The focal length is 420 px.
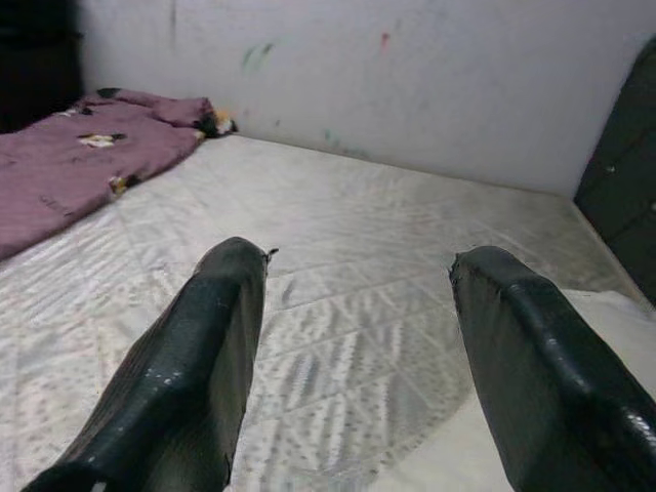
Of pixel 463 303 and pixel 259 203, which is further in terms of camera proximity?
pixel 259 203

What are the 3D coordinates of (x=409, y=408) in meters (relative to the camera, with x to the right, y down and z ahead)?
(0.111, 0.230, 0.572)

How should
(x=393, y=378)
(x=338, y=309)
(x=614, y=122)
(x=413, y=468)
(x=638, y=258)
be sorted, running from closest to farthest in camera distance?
(x=413, y=468) → (x=393, y=378) → (x=338, y=309) → (x=638, y=258) → (x=614, y=122)

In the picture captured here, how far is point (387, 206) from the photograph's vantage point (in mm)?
1125

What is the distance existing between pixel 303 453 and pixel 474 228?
759mm

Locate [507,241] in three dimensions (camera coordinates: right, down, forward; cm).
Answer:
(44.3, -0.1, 102.9)

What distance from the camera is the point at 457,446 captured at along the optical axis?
40.1 centimetres

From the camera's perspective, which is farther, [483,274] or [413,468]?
[413,468]

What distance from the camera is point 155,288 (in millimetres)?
728

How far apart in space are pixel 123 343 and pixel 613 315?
70.8 cm

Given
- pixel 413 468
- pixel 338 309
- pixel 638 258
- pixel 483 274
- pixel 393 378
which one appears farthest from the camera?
pixel 638 258

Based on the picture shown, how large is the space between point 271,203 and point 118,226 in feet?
1.163

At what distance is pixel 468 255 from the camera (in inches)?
3.82

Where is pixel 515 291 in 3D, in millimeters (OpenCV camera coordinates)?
(33, 9, 73)

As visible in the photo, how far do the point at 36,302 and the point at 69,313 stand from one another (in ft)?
0.203

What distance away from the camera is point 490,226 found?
1.093 meters

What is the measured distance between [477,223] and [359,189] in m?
0.339

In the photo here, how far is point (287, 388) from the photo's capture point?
575mm

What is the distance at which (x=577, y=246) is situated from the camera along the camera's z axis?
1.047 m

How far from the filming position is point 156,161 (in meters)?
1.155

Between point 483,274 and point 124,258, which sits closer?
point 483,274

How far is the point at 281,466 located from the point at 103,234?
62.3cm

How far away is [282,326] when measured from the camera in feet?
2.239
